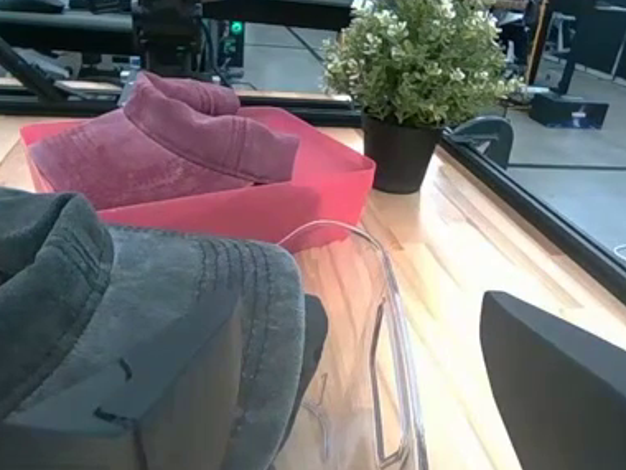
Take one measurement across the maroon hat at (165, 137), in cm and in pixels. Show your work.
Physical size ≈ 16.8 cm
Opposite edges: (31, 159), (260, 123)
Size in the image = √((260 − 31)² + (159 − 123)²) = 232 px
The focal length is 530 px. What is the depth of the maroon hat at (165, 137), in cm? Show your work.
Depth = focal length × physical size ÷ size in the image = 530 × 16.8 ÷ 232 = 38.4 cm
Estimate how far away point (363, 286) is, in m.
0.414
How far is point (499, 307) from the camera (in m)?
0.097
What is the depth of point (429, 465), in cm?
27.7
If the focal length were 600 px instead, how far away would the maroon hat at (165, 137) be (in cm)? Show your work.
Depth = focal length × physical size ÷ size in the image = 600 × 16.8 ÷ 232 = 43.4 cm
